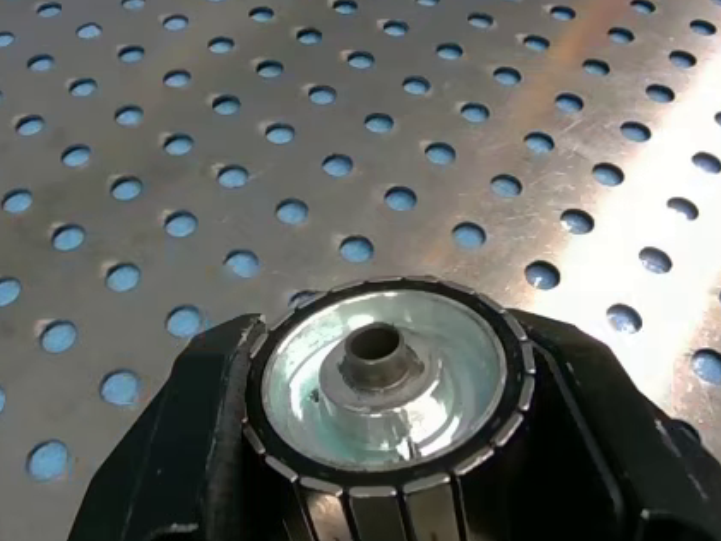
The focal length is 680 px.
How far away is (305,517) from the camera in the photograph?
0.079 m

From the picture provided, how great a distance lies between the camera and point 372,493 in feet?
0.240

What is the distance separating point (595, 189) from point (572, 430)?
0.086 m

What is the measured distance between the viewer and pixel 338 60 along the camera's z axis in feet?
0.564

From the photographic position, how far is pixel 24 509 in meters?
0.102

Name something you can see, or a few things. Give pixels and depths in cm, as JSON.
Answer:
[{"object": "ribbed roller", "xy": [387, 418], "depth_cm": 8.0}]

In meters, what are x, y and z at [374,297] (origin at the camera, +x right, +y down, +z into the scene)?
(0.002, 0.004, 0.105)

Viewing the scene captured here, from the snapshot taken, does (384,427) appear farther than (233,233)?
No

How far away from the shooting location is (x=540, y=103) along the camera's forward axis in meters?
0.164

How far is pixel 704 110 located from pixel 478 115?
0.175ft

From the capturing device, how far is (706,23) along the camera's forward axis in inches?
7.36

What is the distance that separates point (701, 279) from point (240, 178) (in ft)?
0.311

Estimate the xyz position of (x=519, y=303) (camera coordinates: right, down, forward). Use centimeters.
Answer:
(2.9, 0.6, 12.7)

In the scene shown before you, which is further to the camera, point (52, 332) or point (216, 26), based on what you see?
point (216, 26)

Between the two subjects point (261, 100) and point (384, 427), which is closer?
point (384, 427)

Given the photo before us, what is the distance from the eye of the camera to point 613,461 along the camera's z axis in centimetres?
6.7

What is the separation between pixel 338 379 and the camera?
8.5cm

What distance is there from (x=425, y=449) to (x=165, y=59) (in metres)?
0.132
